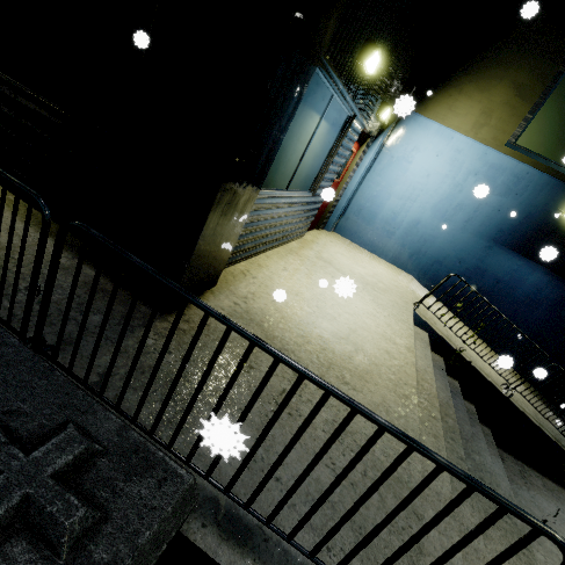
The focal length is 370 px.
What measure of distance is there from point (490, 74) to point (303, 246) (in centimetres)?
615

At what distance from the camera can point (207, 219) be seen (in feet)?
9.83

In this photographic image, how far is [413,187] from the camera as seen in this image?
1035 cm

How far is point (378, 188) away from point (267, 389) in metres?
8.77

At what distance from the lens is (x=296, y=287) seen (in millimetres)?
5451

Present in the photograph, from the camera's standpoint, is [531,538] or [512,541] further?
[512,541]

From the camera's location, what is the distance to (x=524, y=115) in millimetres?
9398

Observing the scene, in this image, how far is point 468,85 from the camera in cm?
959

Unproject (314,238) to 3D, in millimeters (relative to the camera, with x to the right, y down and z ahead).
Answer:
(733, -1028, 9083)

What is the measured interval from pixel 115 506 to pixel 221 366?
5.70 feet

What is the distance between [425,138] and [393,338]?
21.8ft

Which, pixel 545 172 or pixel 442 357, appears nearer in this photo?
pixel 442 357

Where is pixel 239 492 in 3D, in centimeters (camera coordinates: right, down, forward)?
(-25, 119, 201)

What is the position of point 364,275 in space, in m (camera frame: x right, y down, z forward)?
(1.71, -0.12, 8.14)

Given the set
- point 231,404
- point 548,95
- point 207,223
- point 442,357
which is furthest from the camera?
point 548,95

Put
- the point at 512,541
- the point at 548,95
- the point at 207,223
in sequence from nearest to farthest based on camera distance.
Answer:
1. the point at 207,223
2. the point at 512,541
3. the point at 548,95

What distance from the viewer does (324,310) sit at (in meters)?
5.16

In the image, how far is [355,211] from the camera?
1089cm

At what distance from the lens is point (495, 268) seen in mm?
10181

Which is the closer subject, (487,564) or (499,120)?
(487,564)

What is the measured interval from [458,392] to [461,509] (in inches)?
144

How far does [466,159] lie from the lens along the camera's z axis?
989cm

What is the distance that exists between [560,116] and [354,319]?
307 inches
